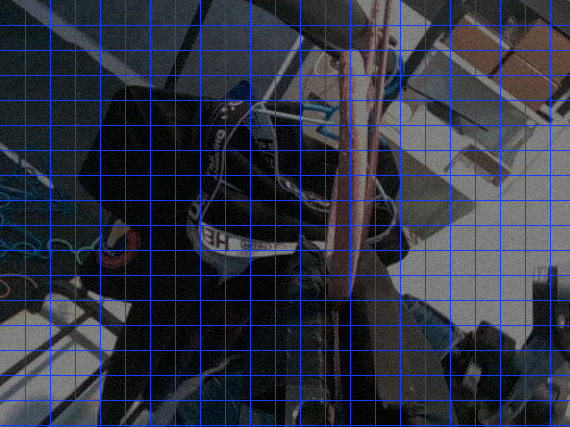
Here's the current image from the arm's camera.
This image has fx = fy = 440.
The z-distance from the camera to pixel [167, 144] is 436mm.
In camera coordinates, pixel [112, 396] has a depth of 703mm.
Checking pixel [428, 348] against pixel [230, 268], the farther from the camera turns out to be pixel [230, 268].
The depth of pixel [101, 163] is 453mm.
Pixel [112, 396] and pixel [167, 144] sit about 484mm from each other.
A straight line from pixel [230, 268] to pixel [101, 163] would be 174mm long.
